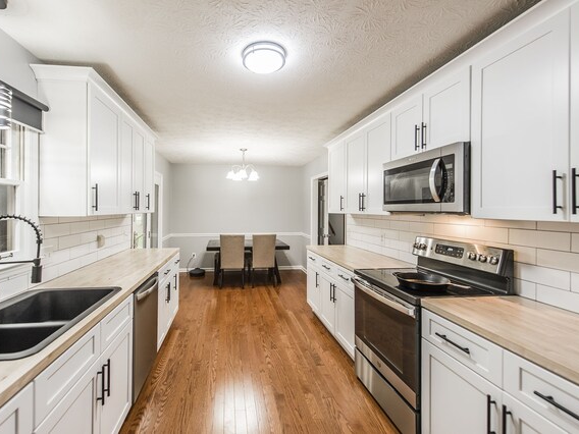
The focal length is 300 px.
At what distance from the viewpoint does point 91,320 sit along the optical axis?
130 centimetres

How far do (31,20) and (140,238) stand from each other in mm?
3392

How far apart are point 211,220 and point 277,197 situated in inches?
60.7

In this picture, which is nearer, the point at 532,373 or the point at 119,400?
the point at 532,373

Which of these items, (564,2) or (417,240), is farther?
(417,240)

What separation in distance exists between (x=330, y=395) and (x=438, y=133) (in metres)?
1.99

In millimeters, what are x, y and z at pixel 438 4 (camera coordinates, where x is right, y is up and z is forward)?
(739, 1055, 1488)

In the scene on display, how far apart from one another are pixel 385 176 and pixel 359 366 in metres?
1.52

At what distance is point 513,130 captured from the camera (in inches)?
57.5

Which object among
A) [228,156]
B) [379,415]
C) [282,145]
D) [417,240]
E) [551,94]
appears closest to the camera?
[551,94]

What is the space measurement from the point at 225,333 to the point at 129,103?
2.55 meters

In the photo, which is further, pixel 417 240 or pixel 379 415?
pixel 417 240

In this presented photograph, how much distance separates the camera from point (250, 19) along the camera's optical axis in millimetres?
1575

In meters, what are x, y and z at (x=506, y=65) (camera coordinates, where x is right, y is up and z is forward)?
(1.07, 0.75, 1.49)

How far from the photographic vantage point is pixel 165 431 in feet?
5.86

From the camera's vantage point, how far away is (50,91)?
1895mm

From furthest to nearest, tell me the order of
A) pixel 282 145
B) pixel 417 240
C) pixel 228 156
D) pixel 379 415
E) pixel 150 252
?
pixel 228 156, pixel 282 145, pixel 150 252, pixel 417 240, pixel 379 415

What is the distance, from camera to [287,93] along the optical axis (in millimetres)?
2549

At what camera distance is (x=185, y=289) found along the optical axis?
4.96m

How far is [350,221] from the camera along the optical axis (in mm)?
4000

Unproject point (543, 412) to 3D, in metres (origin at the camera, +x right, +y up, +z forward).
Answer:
(0.87, -0.67, 1.04)

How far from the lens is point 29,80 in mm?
1820

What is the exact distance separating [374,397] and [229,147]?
381 centimetres
